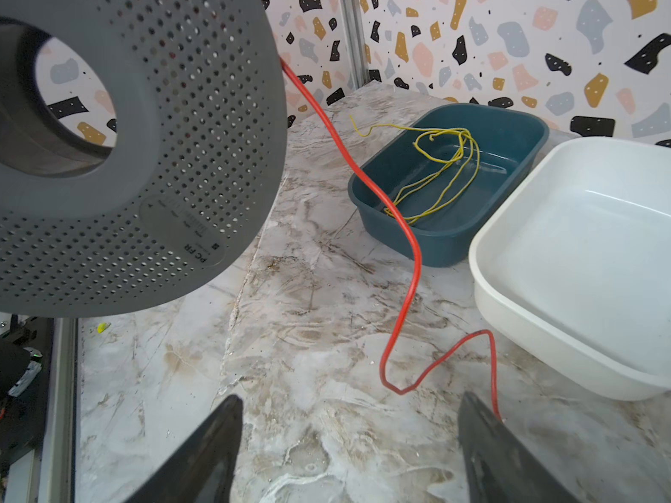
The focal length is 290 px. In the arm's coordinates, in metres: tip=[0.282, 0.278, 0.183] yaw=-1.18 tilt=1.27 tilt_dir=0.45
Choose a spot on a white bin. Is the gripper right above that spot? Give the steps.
White bin: pixel (611, 256)
Where the gripper would land: (391, 491)
Offset right in the picture: about 0.241 m
Offset up in the picture: about 0.165 m
Picture right, in the arm's axes = (cos(yaw), sin(yaw)) = (cos(-1.18), sin(-1.18)) = (0.381, -0.925)
Picture up, in the arm's axes = (-sin(yaw), cos(yaw)) = (0.925, 0.381)
Move = offset right * picture right + offset up * picture up = 0.241 * (0.381, -0.925) + 0.165 * (0.925, 0.381) = (0.244, -0.160) m
Goal = tip + move = (0.282, 0.278) + (0.244, -0.160) = (0.526, 0.118) m
Distance to move = sqrt(0.244^2 + (-0.160)^2) = 0.292 m
Lined up (within 0.02 m)? 0.292 >= 0.02, so no
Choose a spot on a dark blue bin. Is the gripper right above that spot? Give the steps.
Dark blue bin: pixel (524, 124)
Where the gripper would land: (391, 491)
Offset right in the picture: about 0.214 m
Offset up in the picture: about 0.334 m
Picture right, in the arm's axes = (cos(yaw), sin(yaw)) = (cos(-1.18), sin(-1.18)) = (0.381, -0.925)
Picture up, in the arm's axes = (-sin(yaw), cos(yaw)) = (0.925, 0.381)
Move = offset right * picture right + offset up * picture up = 0.214 * (0.381, -0.925) + 0.334 * (0.925, 0.381) = (0.390, -0.071) m
Goal = tip + move = (0.282, 0.278) + (0.390, -0.071) = (0.672, 0.207) m
Distance to move = sqrt(0.390^2 + (-0.071)^2) = 0.396 m
Lined up (within 0.02 m)? 0.396 >= 0.02, so no
